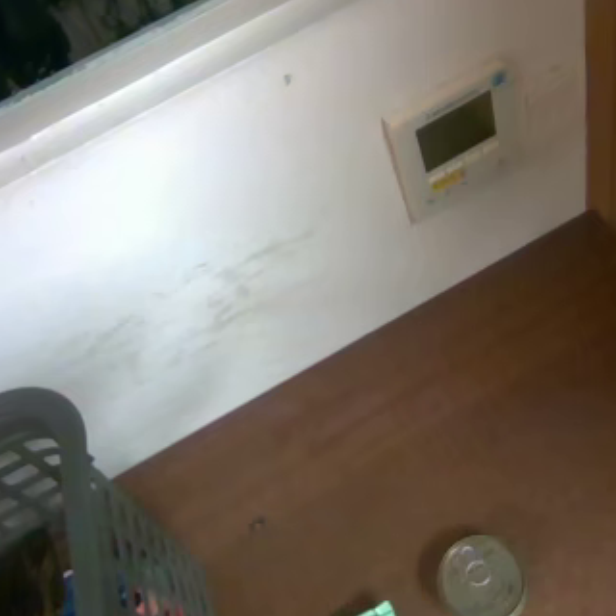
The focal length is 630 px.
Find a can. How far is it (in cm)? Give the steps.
Pixel: (482, 590)
Opposite edges: (454, 611), (511, 554)
Apparent span = √((511 − 454)² + (611 − 554)²) = 81 px
Actual span ≈ 6.8 cm
Distance = focal length × actual span ÷ apparent span = 630 × 6.8 ÷ 81 = 52.9 cm
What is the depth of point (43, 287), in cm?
51.4
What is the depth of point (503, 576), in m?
0.530
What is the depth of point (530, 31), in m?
0.549
